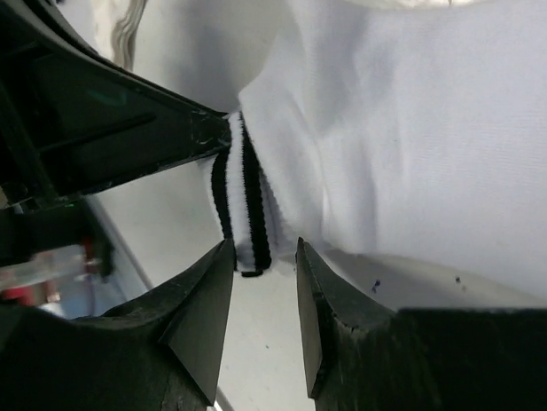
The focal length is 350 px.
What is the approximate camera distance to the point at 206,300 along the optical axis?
0.098m

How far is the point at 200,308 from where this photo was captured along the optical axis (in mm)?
92

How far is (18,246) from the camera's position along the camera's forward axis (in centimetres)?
41.0

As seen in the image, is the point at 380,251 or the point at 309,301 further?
the point at 380,251

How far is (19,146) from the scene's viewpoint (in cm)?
14.0

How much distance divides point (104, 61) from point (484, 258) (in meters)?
0.170

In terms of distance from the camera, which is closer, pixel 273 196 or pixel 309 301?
pixel 309 301

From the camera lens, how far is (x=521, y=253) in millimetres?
100

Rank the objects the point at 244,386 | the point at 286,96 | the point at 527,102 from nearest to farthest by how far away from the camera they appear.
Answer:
the point at 527,102 → the point at 286,96 → the point at 244,386

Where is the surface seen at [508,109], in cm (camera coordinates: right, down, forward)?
(6.5, -2.7, 9.6)

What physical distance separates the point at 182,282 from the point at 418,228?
3.23 inches

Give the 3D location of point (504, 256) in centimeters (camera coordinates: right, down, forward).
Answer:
(7.0, 1.5, 10.4)

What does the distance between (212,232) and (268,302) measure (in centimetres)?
6.1

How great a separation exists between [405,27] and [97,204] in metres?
0.410

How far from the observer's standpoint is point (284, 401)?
0.678ft

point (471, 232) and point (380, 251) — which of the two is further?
point (380, 251)

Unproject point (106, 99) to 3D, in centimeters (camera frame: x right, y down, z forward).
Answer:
(-7.2, -4.6, 15.1)

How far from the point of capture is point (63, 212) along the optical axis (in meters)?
0.443

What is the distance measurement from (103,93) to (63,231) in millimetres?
360

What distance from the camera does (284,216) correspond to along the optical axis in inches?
6.42

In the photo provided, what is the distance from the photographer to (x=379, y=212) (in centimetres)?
13.3

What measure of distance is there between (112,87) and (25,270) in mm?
397

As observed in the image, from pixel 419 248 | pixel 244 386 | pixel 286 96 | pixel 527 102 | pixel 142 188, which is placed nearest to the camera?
pixel 527 102
